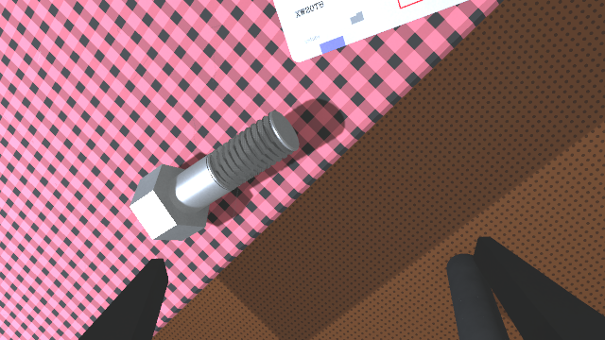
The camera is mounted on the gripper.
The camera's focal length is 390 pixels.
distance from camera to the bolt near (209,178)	165 mm
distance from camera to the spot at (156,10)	178 mm
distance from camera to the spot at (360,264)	1081 mm
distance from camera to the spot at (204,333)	1296 mm
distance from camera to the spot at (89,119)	203 mm
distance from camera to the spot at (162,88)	188 mm
